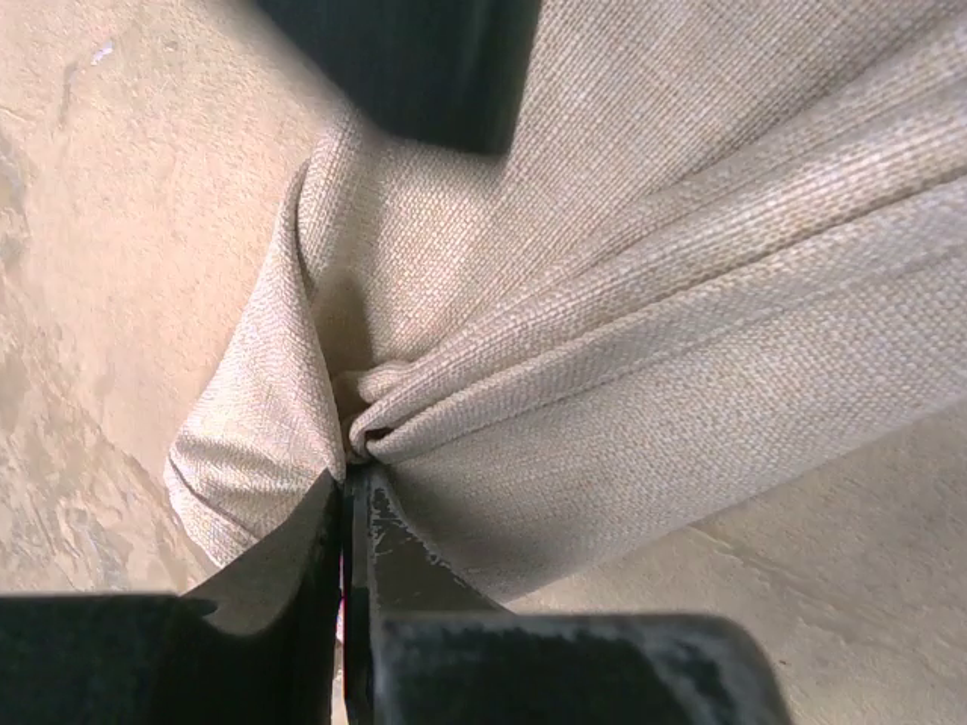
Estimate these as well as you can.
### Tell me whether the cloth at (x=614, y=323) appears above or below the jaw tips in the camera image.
Above.

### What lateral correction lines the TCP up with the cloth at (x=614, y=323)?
4.2 cm right.

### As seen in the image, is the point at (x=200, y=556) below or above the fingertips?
Below.

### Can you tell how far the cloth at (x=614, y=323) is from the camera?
Around 9.8 cm.

